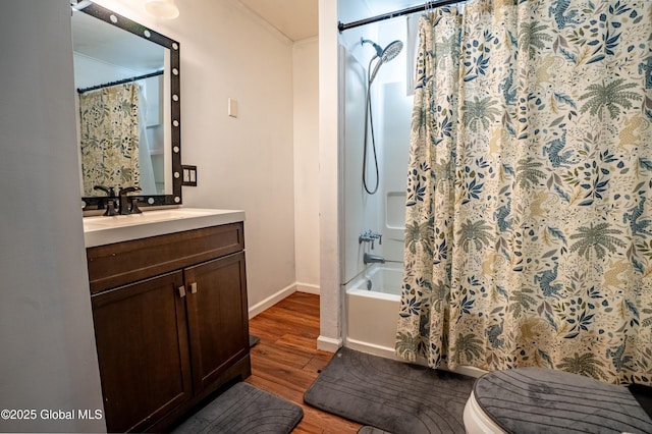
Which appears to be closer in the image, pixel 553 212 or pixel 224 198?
pixel 553 212

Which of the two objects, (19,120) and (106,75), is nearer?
(19,120)

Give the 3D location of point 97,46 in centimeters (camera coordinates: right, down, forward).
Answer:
(-112, -84, 144)

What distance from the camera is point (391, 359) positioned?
184 cm

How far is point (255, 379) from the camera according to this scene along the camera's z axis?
1671mm

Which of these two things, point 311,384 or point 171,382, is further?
point 311,384

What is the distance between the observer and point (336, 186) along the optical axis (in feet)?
6.12

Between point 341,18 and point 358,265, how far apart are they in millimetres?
1641

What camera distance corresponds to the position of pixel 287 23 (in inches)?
98.0

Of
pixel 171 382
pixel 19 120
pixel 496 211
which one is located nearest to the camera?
pixel 19 120

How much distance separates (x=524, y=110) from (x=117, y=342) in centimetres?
198

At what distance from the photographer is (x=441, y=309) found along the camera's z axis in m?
1.63

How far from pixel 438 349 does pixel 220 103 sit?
83.9 inches

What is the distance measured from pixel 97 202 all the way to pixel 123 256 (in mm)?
586

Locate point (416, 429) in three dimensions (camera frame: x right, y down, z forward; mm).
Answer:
(403, 950, 1309)

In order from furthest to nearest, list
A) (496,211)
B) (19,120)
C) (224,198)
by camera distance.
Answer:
(224,198)
(496,211)
(19,120)

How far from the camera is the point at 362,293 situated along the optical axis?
1925mm

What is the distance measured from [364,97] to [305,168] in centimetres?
94

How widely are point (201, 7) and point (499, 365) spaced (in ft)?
9.13

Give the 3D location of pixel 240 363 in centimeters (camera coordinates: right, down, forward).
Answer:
(-48, 82, 164)

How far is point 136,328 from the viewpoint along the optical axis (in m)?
1.13

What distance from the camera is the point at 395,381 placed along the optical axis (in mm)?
1632

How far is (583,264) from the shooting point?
4.56ft
